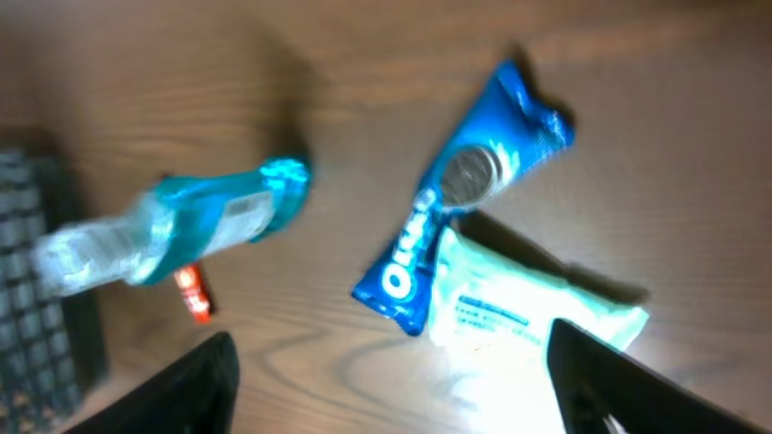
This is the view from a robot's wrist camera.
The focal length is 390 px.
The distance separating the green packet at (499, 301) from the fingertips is 17.3 centimetres.
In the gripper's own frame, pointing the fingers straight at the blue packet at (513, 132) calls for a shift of 7.4 centimetres right and 2.1 centimetres up.
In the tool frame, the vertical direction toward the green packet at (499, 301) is down.
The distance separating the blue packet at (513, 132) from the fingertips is 17.2 centimetres.
